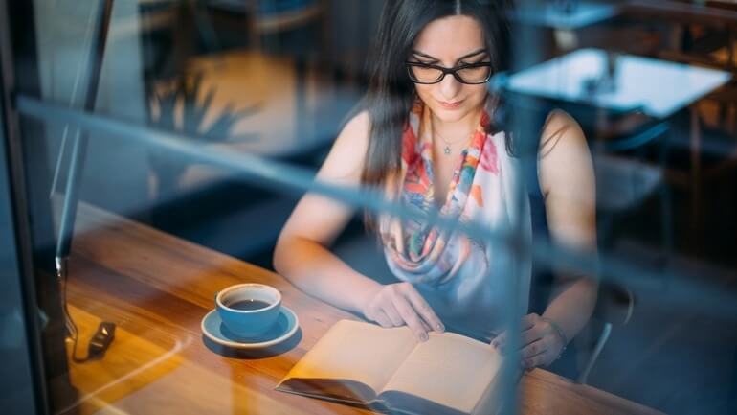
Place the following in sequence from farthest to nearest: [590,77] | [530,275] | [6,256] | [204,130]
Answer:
[590,77] → [204,130] → [6,256] → [530,275]

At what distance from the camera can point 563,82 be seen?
5.54 ft

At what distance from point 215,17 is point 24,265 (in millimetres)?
2357

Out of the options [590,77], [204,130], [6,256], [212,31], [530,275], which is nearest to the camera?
[530,275]

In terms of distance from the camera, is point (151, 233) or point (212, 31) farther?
point (212, 31)

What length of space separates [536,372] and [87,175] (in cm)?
56

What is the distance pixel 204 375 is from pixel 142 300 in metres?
0.13

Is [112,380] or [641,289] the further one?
[112,380]

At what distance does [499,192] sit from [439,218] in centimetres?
7

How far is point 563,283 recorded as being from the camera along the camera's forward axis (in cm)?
72

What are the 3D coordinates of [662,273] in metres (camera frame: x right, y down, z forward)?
(0.23, 0.05, 0.71)

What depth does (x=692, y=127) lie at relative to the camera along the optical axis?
1297mm

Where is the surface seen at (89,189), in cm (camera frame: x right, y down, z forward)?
(-32, -2, 104)

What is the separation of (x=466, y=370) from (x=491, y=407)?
0.04 m

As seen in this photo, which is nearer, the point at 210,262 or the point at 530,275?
the point at 530,275

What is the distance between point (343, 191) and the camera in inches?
33.0

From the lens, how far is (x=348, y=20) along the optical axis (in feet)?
9.42

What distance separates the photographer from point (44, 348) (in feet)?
3.04

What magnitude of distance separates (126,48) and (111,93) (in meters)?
0.28

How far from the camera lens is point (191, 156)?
808 mm

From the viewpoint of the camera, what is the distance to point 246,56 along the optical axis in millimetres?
3191

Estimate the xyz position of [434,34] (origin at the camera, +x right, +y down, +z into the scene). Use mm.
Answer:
(56, -148, 772)

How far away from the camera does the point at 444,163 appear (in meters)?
0.79
